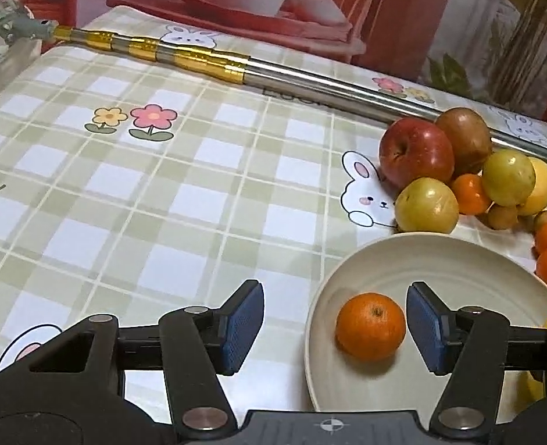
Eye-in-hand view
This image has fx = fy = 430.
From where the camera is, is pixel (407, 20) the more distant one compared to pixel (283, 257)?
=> yes
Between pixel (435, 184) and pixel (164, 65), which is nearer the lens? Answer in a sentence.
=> Of pixel (164, 65) and pixel (435, 184), the camera is closer to pixel (435, 184).
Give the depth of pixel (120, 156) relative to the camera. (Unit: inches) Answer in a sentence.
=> Measured from the camera, pixel (120, 156) is 12.6 inches away.
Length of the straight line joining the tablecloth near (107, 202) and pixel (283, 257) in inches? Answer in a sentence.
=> The vector from the tablecloth near (107, 202) to pixel (283, 257) has a length of 5.0 inches.
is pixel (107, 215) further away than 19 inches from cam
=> no
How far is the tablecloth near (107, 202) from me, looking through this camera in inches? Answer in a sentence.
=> The tablecloth near (107, 202) lies at roughly 11.3 inches from the camera.
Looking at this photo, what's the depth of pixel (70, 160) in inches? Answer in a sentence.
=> The distance between the camera and pixel (70, 160) comes out to 12.1 inches.
